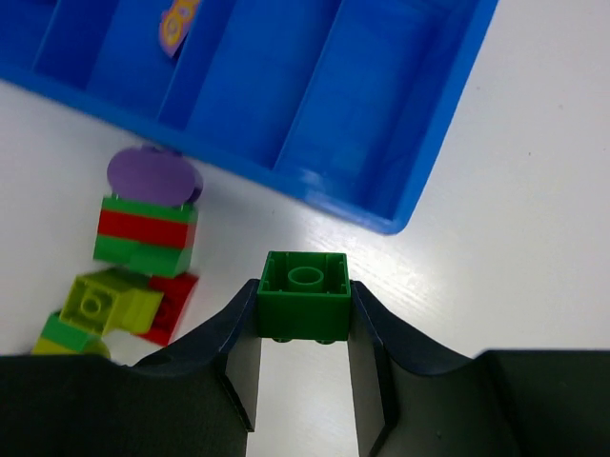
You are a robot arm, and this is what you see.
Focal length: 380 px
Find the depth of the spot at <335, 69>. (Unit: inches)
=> 12.1 in
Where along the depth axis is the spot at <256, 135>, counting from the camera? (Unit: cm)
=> 30.3 cm
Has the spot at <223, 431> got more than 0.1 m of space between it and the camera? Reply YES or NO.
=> NO
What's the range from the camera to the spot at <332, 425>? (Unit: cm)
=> 32.4 cm
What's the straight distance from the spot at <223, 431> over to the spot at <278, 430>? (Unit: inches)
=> 11.1 in
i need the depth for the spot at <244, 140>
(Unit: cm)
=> 30.3 cm
